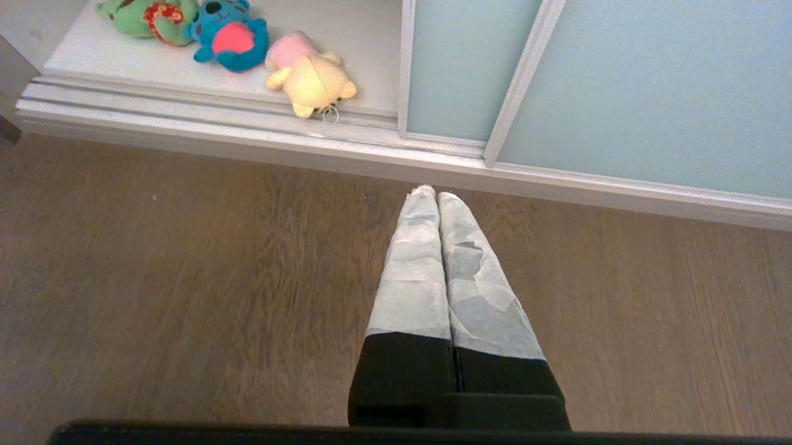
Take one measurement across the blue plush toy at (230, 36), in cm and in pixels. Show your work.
Physical span ~ 16.8 cm
Endpoints: (189, 36), (268, 36)
Span in pixels = 268 - 189 = 79 px
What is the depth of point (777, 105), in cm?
55.6
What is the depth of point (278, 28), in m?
0.878
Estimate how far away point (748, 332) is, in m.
0.761
